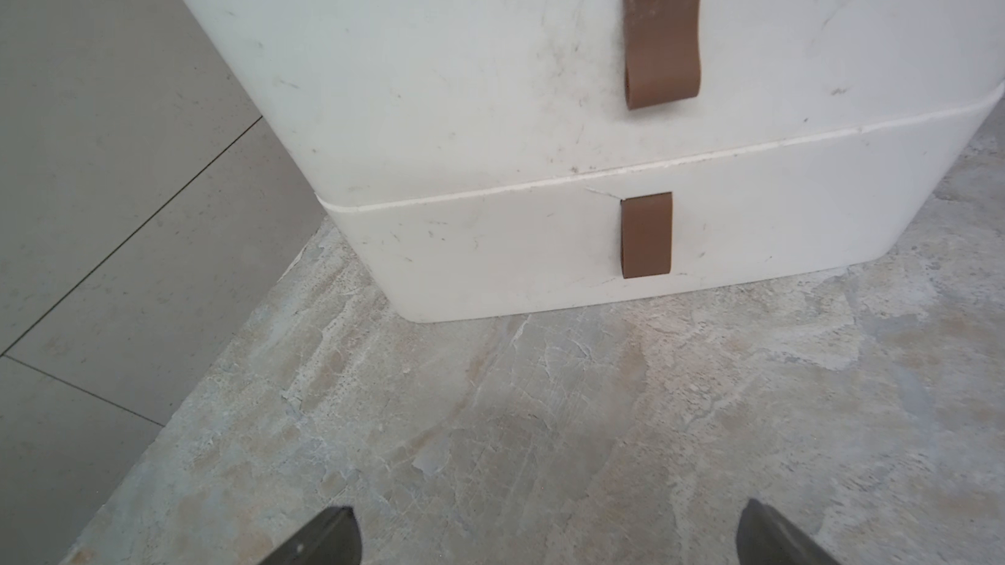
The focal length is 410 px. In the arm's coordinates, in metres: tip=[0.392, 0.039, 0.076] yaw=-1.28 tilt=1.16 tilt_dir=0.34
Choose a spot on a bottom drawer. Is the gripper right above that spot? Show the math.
Bottom drawer: at (519, 257)
Spot straight below the gripper: (573, 562)
Error right in the picture ≈ -0.016 m
Error up in the picture ≈ 0.100 m
Picture right, in the arm's axes = (cos(yaw), sin(yaw)) = (cos(-1.28), sin(-1.28)) = (0.287, -0.958)
Picture up, in the arm's axes = (-sin(yaw), cos(yaw)) = (0.958, 0.287)
Move = error right × picture right + error up × picture up = -0.016 × (0.287, -0.958) + 0.100 × (0.958, 0.287) = (0.091, 0.044) m
Target = tip + move = (0.392, 0.039) + (0.091, 0.044) = (0.483, 0.083) m
Length of the move = √(0.091² + 0.044²) = 0.101 m
Lined up (within 0.02 m)? 0.101 ≥ 0.02, so no
